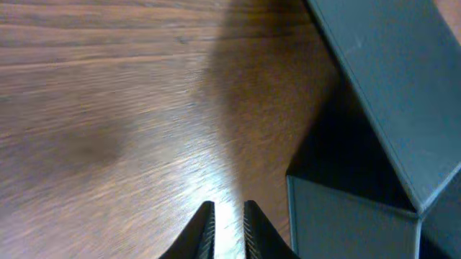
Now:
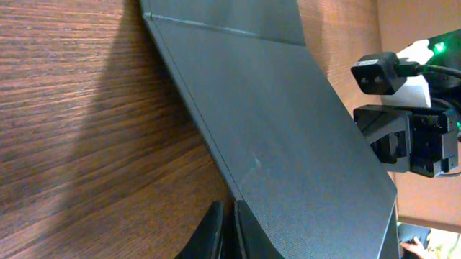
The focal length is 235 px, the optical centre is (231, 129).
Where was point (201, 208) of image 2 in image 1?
[308, 77]
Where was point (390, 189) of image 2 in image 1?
out of view
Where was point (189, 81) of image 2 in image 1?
out of view
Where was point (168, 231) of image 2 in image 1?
[285, 81]
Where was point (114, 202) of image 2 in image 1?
[257, 38]
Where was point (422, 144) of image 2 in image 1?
out of view
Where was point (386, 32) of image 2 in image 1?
out of view
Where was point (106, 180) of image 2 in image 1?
[254, 20]
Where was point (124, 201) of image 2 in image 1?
[263, 41]
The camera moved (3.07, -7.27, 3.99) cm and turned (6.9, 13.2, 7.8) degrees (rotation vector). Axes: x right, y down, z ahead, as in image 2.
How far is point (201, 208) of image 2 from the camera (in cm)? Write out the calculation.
In image 1: (308, 77)
Lens distortion: small
Corrected for the turn = (308, 77) rotated by (-6.9, -13.2, -7.8) degrees = (245, 102)
Shift in y = 102 − 208 = -106 px
Pixels from centre = 102 − 129 = -27 px
Depth = (focal length × move down − pixels from centre × move ahead) / shift = (235 × (-7.27) − (-27) × 3.99) / (-106) = (-1708.45 − (-107.73)) / (-106) = -1600.72 / (-106) = 15.1 cm
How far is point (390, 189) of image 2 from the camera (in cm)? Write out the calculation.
In image 1: out of view, so can't triangulate
Estimated depth ≈ 22.5 cm
